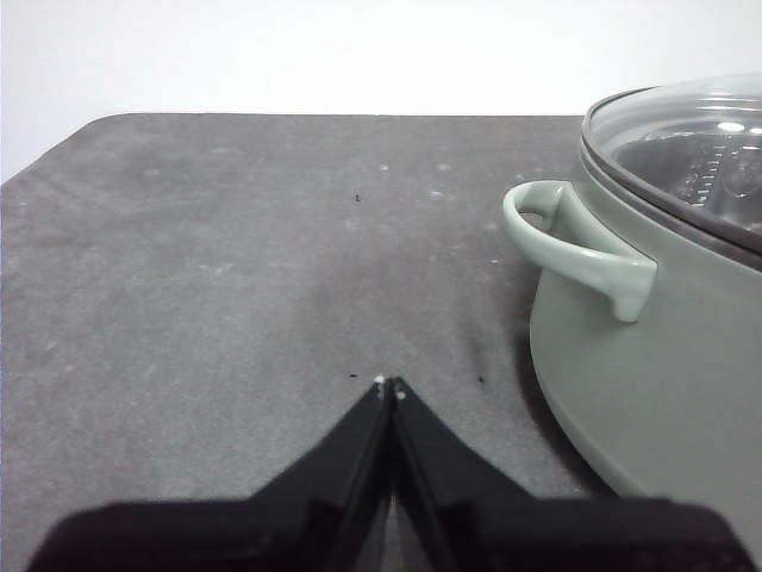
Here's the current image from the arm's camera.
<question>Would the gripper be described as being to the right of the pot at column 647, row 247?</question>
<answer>no</answer>
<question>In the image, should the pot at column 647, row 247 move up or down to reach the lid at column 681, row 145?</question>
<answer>up</answer>
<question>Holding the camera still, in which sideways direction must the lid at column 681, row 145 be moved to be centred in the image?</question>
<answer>left</answer>
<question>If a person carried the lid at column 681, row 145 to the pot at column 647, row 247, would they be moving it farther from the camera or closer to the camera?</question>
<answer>closer</answer>
